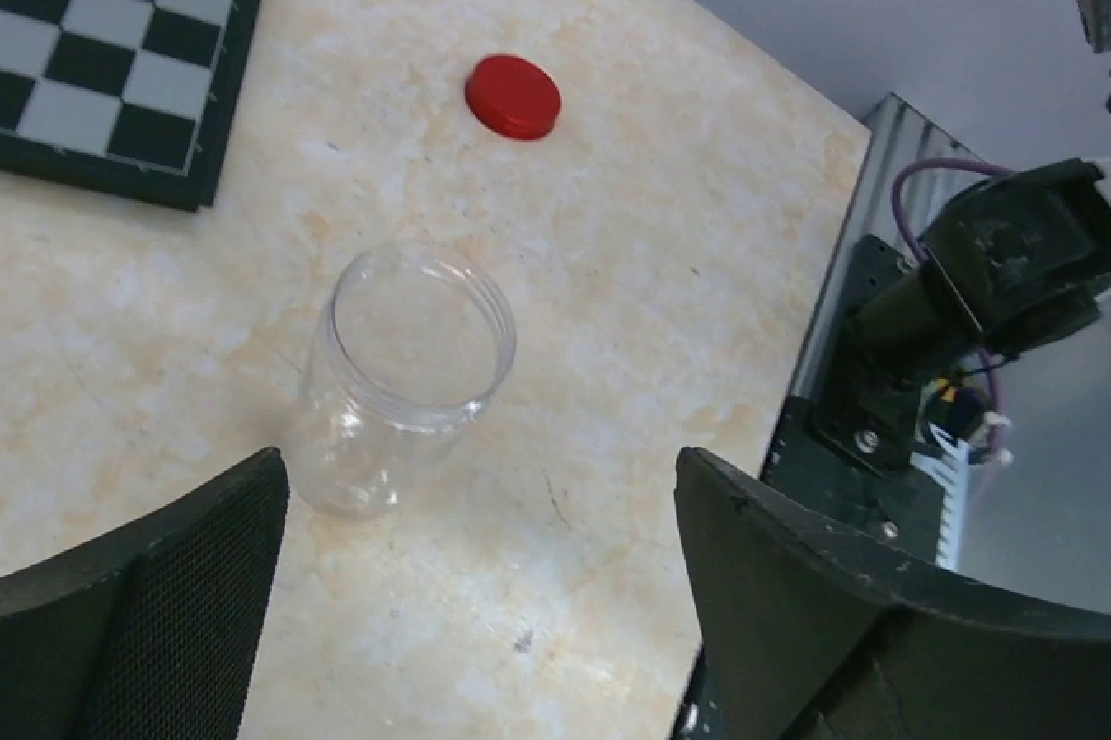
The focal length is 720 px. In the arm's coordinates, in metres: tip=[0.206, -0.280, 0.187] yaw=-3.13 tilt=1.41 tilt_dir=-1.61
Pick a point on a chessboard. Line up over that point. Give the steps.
Chessboard: pixel (50, 78)
Where the gripper would land: (354, 626)
Offset right in the picture: about -0.170 m
Offset up in the picture: about 0.229 m
Picture right, in the arm's axes = (cos(yaw), sin(yaw)) = (cos(-3.13), sin(-3.13)) = (-1.000, -0.012)
Picture up, in the arm's axes = (-sin(yaw), cos(yaw)) = (0.012, -1.000)
Move = offset right * picture right + offset up * picture up = -0.170 * (-1.000, -0.012) + 0.229 * (0.012, -1.000) = (0.173, -0.227) m
Target = tip + move = (0.206, -0.280) + (0.173, -0.227) = (0.379, -0.507) m
Length of the move = sqrt(0.173^2 + (-0.227)^2) = 0.285 m
Already lined up (within 0.02 m)? 0.285 >= 0.02, so no
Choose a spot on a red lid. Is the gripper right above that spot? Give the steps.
Red lid: pixel (511, 89)
Where the gripper would land: (354, 626)
Offset right in the picture: about 0.068 m
Offset up in the picture: about 0.330 m
Picture right, in the arm's axes = (cos(yaw), sin(yaw)) = (cos(-3.13), sin(-3.13)) = (-1.000, -0.012)
Picture up, in the arm's axes = (-sin(yaw), cos(yaw)) = (0.012, -1.000)
Move = offset right * picture right + offset up * picture up = 0.068 * (-1.000, -0.012) + 0.330 * (0.012, -1.000) = (-0.064, -0.331) m
Target = tip + move = (0.206, -0.280) + (-0.064, -0.331) = (0.142, -0.611) m
Length of the move = sqrt((-0.064)^2 + (-0.331)^2) = 0.337 m
Lined up (within 0.02 m)? 0.337 >= 0.02, so no
